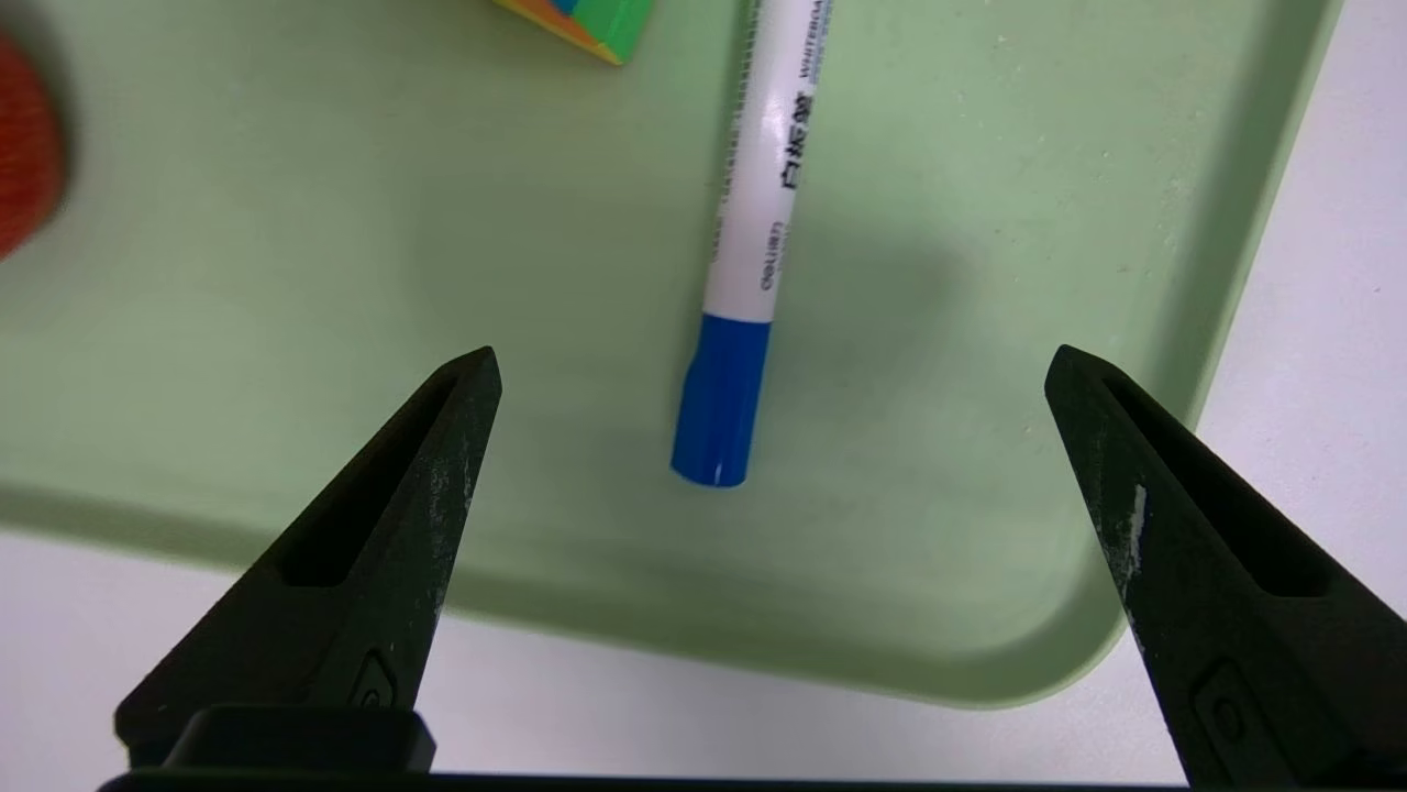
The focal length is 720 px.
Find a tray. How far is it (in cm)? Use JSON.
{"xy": [383, 190], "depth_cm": 16.5}
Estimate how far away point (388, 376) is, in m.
0.176
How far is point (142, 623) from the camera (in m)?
0.200
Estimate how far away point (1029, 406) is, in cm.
16.7
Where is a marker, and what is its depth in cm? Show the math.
Position in the image: (774, 166)
Edge pixels: (714, 233), (785, 246)
Apparent size = sqrt((785 - 714)^2 + (246 - 233)^2) = 72 px
Actual size: about 1.5 cm
Depth = focal length * actual size / apparent size = 720 * 1.5 / 72 = 15.0 cm
